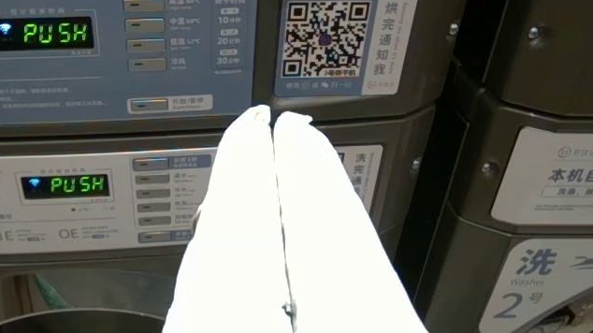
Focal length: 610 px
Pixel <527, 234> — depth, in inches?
25in

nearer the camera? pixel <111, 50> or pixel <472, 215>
pixel <111, 50>

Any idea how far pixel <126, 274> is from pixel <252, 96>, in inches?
9in

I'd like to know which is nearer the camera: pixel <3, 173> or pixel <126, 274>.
pixel <3, 173>

